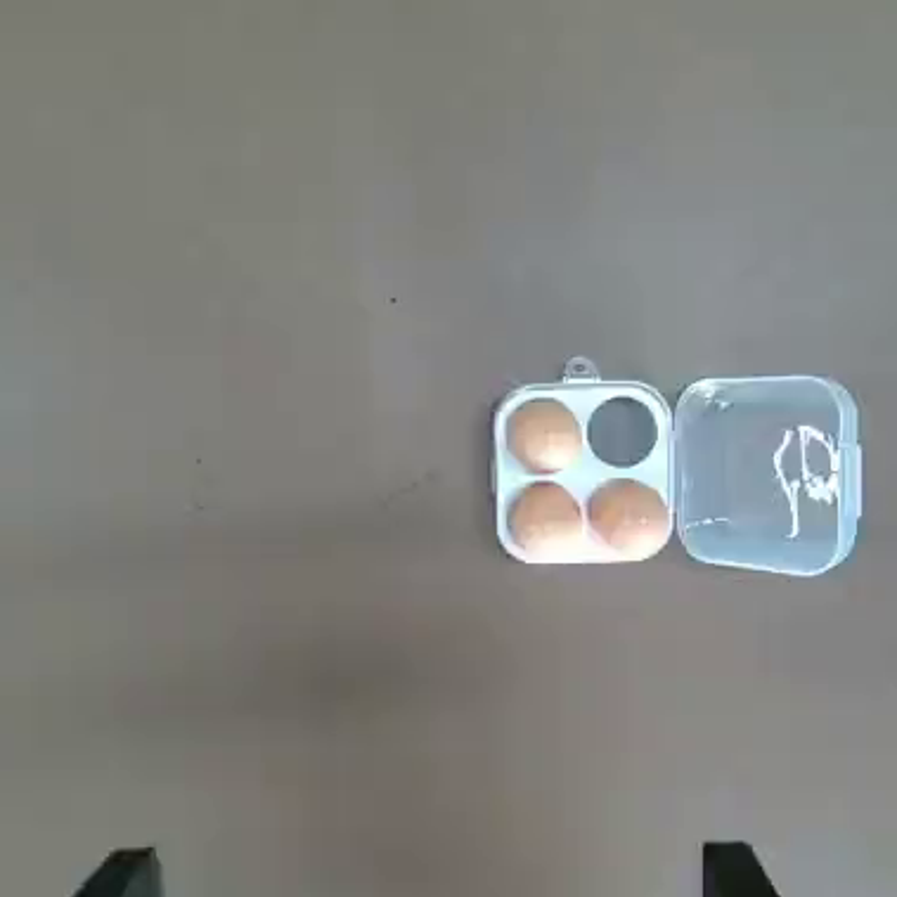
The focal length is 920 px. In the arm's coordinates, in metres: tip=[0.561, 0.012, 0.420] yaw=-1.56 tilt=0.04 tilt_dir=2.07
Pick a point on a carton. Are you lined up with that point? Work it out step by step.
Carton: at (670, 474)
Going straight down, the gripper lands at: (500, 535)
Offset right in the image ≈ 0.098 m
Offset up in the image ≈ 0.035 m
Image right, in the arm's axes = (cos(yaw), sin(yaw)) = (cos(-1.56), sin(-1.56)) = (0.011, -1.000)
Image up, in the arm's axes = (-sin(yaw), cos(yaw)) = (1.000, 0.011)
Move = offset right × image right + offset up × image up = 0.098 × (0.011, -1.000) + 0.035 × (1.000, 0.011) = (0.036, -0.098) m
New position = tip + move = (0.561, 0.012) + (0.036, -0.098) = (0.597, -0.086) m
Length of the move = √(0.036² + (-0.098)²) = 0.104 m
Lined up (within 0.02 m)? 0.104 ≥ 0.02, so no
